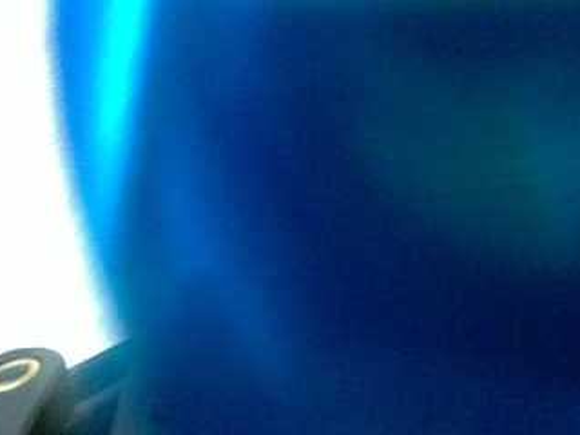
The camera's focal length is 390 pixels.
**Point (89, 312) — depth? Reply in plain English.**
The camera sees point (89, 312) at a depth of 18.2 cm.

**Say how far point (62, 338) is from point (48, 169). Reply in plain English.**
Straight-line distance, point (62, 338) to point (48, 169): 8.3 cm.

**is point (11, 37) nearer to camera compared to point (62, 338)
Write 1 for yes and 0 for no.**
0

